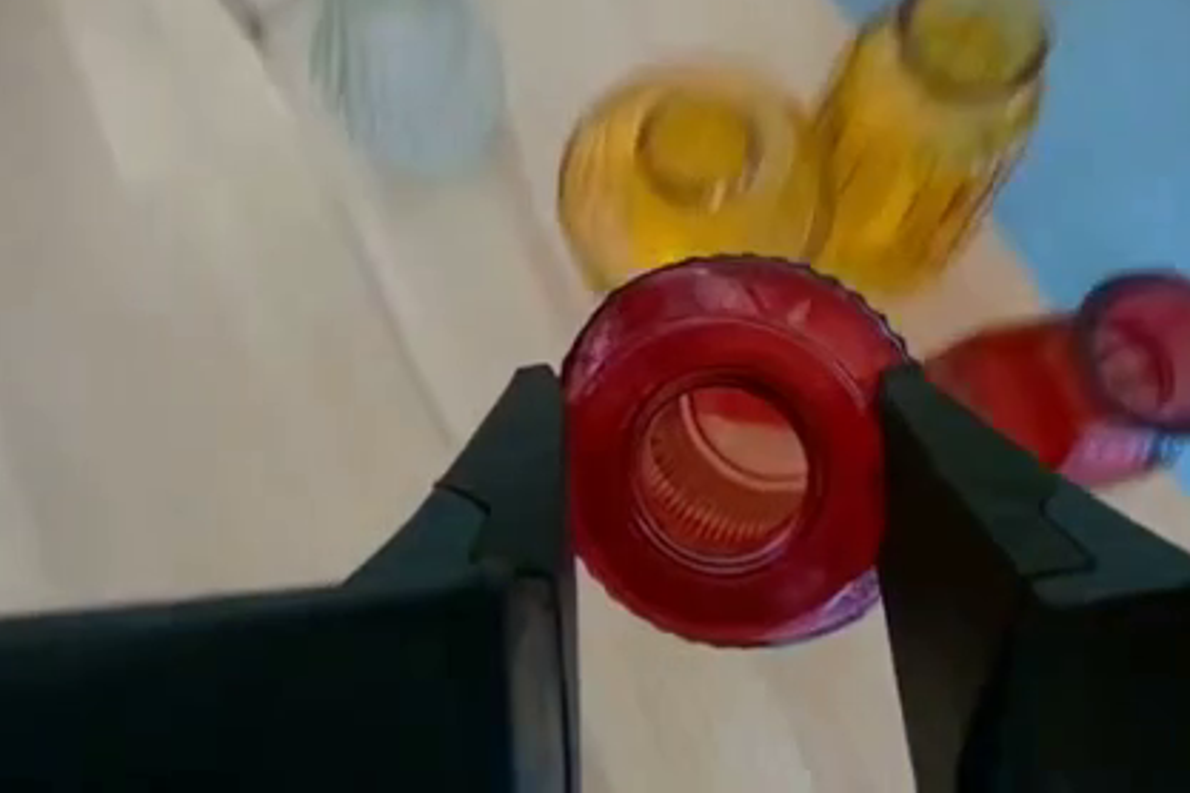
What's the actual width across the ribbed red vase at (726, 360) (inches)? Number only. 1.1
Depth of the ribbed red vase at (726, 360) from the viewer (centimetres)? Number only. 9.2
